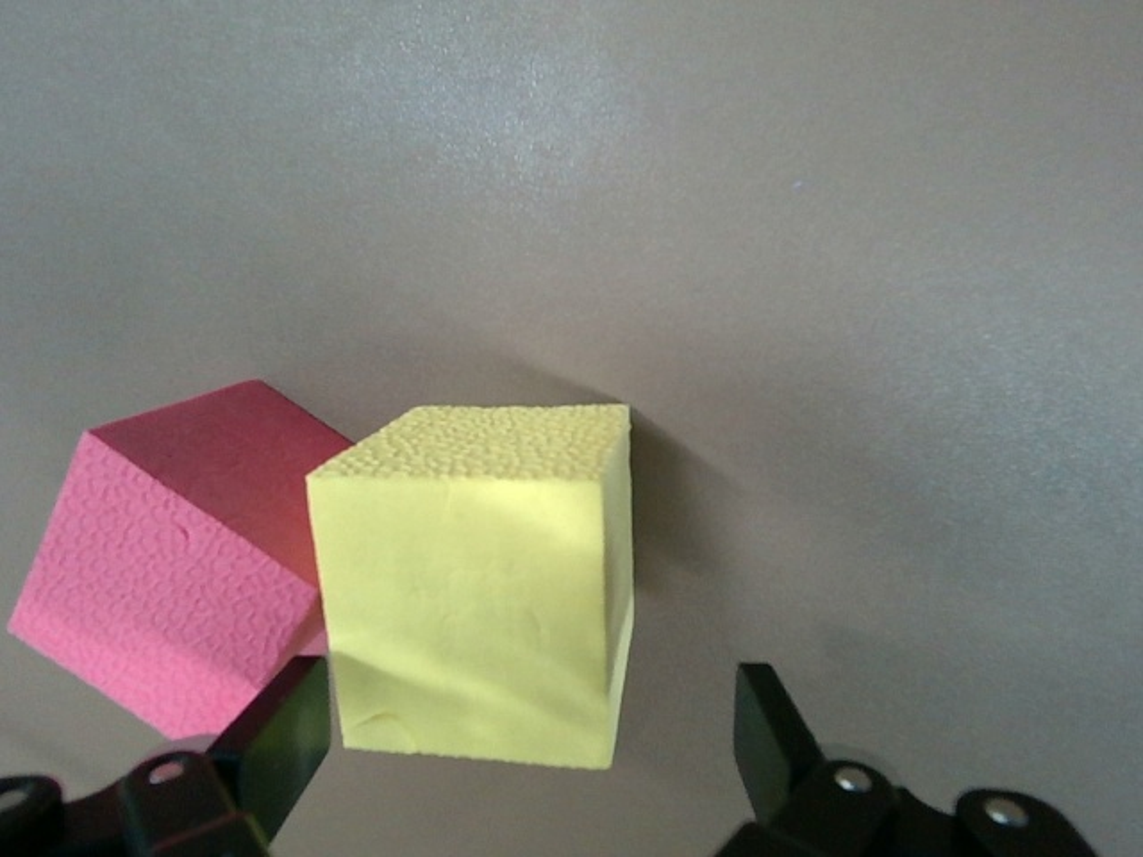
is the pink cube over 0.08 meters wide
(Y/N) N
What's the span of the pink cube along its longest direction? 0.087 meters
For the log: distance between the pink cube at pixel (172, 563) and the yellow block at pixel (477, 590)? 0.068 meters
How much distance separates the camera from the pink cube? 0.147 meters
Can you tell how far the yellow block is from the camera? 0.135 meters
